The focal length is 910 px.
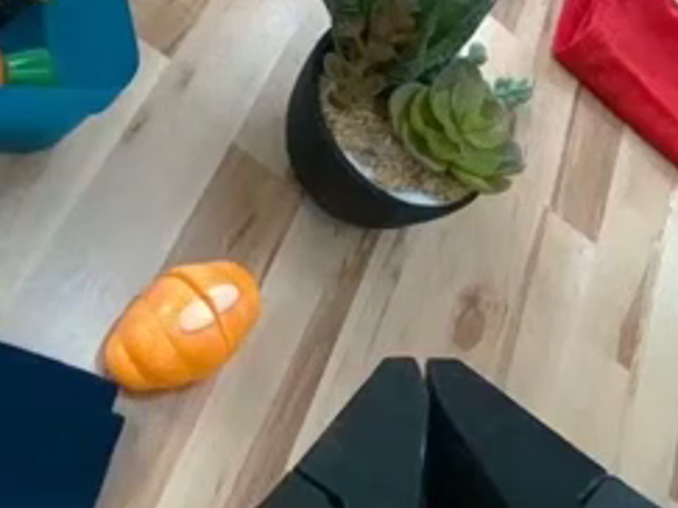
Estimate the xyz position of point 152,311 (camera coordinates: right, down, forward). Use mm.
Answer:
(-73, 22, 355)

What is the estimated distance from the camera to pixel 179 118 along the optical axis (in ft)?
1.377

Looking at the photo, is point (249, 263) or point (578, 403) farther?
point (578, 403)

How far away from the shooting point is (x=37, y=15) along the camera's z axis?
39.5 centimetres

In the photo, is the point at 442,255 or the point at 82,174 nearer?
the point at 82,174

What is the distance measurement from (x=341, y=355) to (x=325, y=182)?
3.18 inches

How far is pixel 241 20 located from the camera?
459 mm

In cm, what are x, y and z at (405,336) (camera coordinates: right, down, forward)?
(3.3, 4.0, 44.6)

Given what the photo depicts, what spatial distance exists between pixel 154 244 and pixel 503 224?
20.9 cm

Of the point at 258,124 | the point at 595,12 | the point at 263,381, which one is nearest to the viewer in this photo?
the point at 263,381

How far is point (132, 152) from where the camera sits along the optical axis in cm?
40.1

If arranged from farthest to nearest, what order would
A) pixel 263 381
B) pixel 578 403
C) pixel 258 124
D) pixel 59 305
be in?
1. pixel 578 403
2. pixel 258 124
3. pixel 263 381
4. pixel 59 305

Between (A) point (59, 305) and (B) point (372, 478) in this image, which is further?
(A) point (59, 305)

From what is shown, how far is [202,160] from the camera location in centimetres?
41.8

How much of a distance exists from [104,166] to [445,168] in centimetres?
14.8

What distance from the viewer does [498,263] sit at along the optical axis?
497 millimetres

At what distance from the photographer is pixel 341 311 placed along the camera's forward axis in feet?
1.415

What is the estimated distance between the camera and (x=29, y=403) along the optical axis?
33.2cm

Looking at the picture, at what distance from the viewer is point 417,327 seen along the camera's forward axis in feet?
1.483

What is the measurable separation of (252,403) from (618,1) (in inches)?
15.56

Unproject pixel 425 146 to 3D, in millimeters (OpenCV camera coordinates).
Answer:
(38, -47, 397)

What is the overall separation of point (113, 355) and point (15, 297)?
0.145 ft

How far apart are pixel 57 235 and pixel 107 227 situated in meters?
0.022
